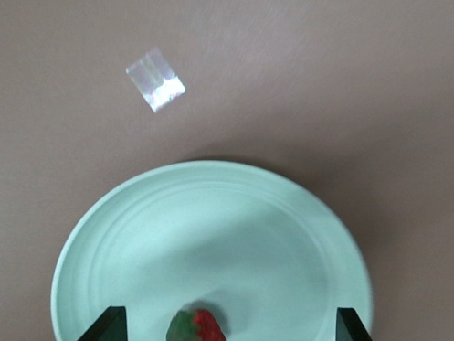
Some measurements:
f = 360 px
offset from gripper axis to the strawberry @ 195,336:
Left 2.7 centimetres; down 4.2 centimetres
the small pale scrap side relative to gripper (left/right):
Left
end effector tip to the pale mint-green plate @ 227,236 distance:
7.3 centimetres
